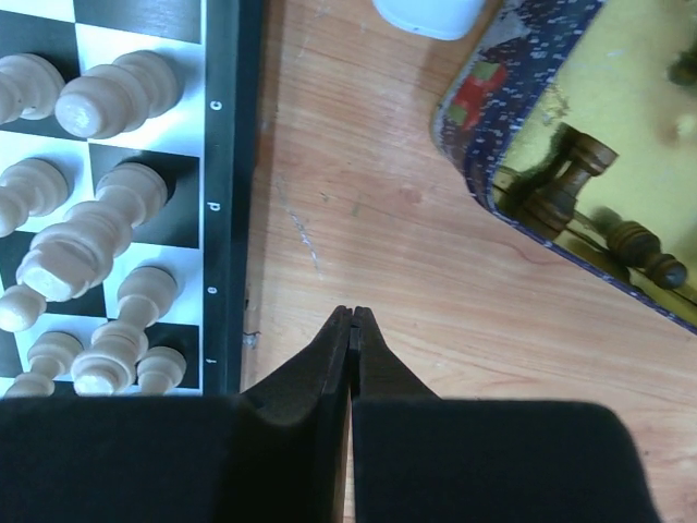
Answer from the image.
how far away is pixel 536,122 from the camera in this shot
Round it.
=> 16cm
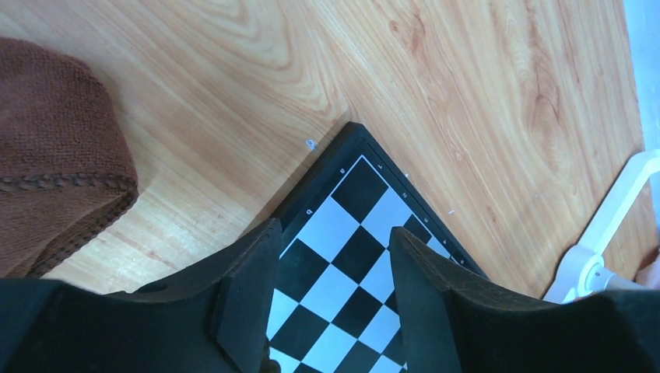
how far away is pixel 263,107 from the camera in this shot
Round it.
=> 19cm
